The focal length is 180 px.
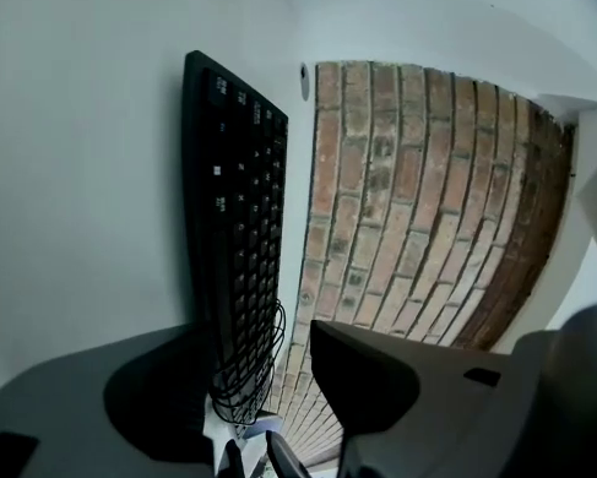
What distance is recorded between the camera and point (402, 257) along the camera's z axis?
42.7 centimetres

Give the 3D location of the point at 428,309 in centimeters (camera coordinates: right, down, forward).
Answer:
(36.5, 19.3, 45.7)

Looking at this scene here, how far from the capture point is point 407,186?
0.37 metres

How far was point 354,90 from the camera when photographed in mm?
322

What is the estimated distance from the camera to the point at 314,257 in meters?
0.48

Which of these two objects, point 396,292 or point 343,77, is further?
point 396,292

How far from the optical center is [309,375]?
0.69 meters

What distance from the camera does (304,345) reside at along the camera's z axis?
621 mm

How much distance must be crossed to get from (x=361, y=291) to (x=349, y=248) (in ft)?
0.42

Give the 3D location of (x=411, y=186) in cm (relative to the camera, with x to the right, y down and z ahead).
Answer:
(24.3, -10.9, 36.7)

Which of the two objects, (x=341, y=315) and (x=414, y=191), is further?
(x=341, y=315)

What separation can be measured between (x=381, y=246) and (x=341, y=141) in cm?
25.5

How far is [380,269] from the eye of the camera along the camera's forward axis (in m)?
0.45

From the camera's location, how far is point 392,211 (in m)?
0.40

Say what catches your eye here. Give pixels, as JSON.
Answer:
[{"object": "keyboard", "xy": [237, 217]}]

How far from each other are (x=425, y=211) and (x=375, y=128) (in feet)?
0.68

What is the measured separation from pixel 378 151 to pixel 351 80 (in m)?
0.16
